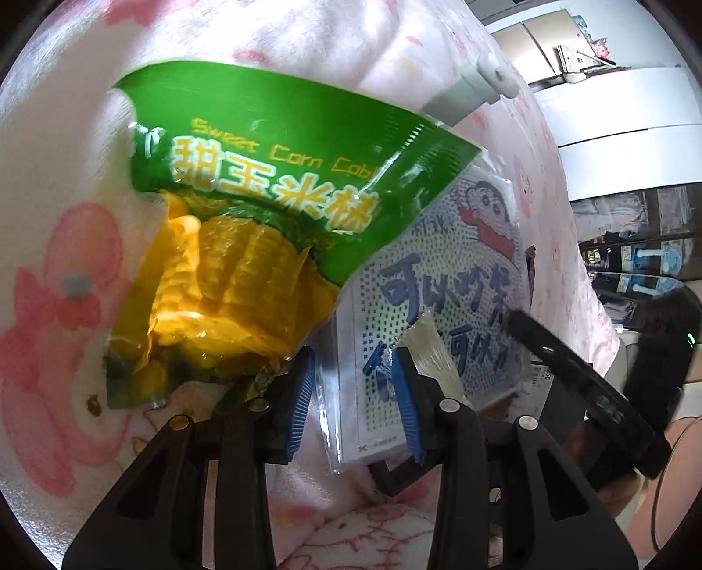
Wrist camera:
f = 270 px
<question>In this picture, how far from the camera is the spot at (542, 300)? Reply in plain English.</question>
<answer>I'd estimate 32 cm.</answer>
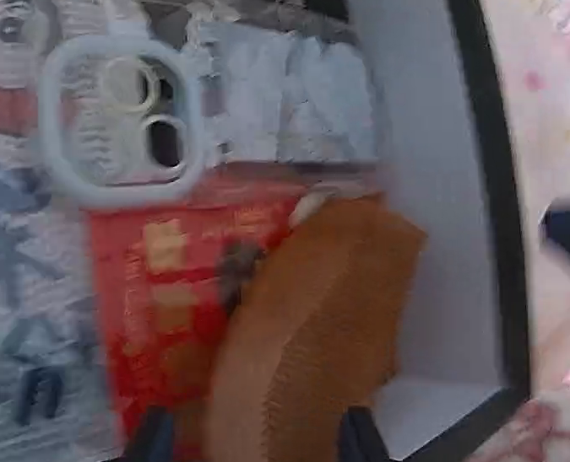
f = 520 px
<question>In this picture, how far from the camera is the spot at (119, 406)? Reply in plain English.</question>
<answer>I'd estimate 15 cm.</answer>
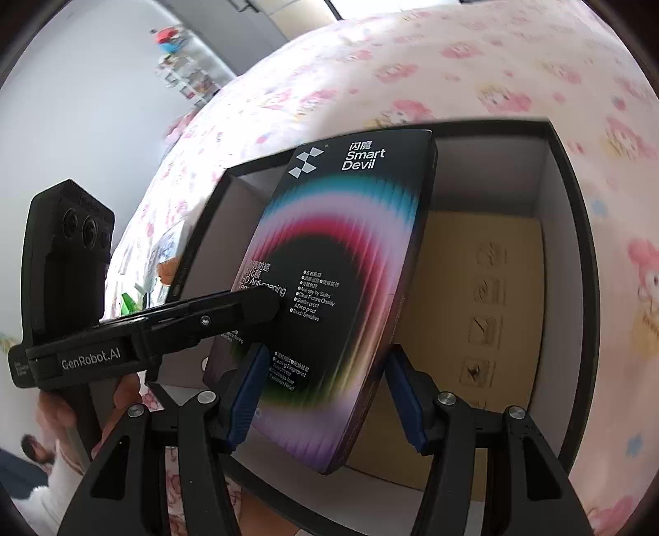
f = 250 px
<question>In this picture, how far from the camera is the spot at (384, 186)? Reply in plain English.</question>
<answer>I'd estimate 11 cm.</answer>
